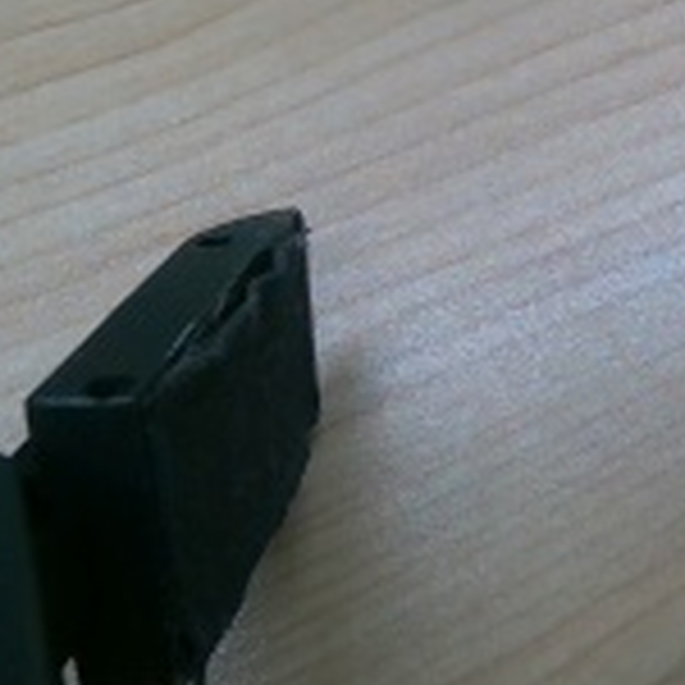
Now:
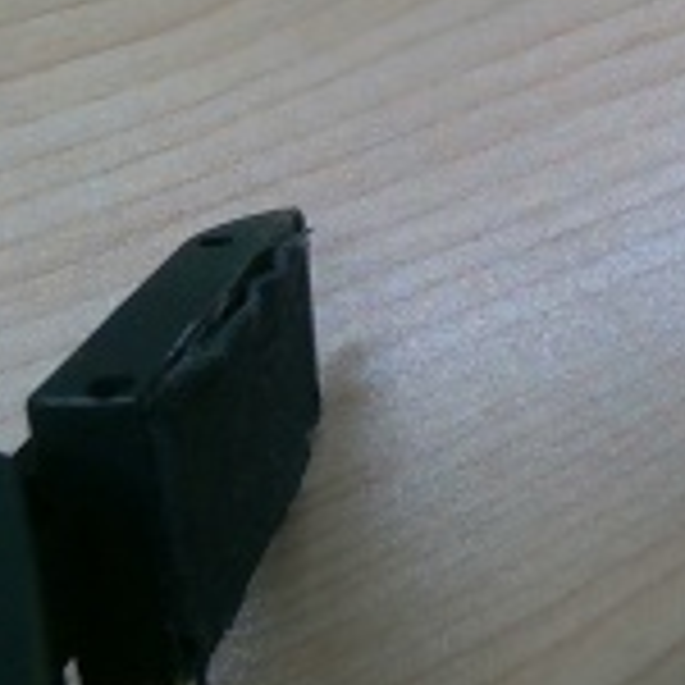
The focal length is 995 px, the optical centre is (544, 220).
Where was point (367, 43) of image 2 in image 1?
[353, 60]
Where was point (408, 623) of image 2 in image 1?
[399, 654]
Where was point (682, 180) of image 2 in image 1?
[673, 197]
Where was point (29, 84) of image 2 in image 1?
[10, 105]
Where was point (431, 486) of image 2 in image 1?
[421, 513]
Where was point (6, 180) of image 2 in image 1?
out of view
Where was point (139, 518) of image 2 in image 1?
on the gripper
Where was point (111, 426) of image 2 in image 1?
on the gripper
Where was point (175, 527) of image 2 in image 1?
on the gripper
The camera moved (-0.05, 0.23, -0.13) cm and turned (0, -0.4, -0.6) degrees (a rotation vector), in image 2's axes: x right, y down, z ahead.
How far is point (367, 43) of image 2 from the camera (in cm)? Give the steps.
In image 1: (353, 60)
Lens distortion: small
Corrected for the turn = (353, 60) rotated by (0, 0.4, 0.6) degrees = (362, 58)
Disparity in y = 58 - 43 = 15 px
Pixels from centre = 58 - 220 = -162 px
Depth = (focal length * move down - pixels from centre * move ahead) / disparity = (995 * 0.23 - (-162) * (-0.13)) / 15 = (228.85 - 21.06) / 15 = 207.79 / 15 = 13.9 cm
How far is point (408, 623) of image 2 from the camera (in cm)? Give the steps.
In image 1: (399, 654)
Lens distortion: small
Corrected for the turn = (399, 654) rotated by (0, 0.4, 0.6) degrees = (402, 652)
Disparity in y = 652 - 623 = 29 px
Pixels from centre = 652 - 220 = 432 px
Depth = (focal length * move down - pixels from centre * move ahead) / disparity = (995 * 0.23 - 432 * (-0.13)) / 29 = (228.85 - (-56.16)) / 29 = 285.01 / 29 = 9.8 cm
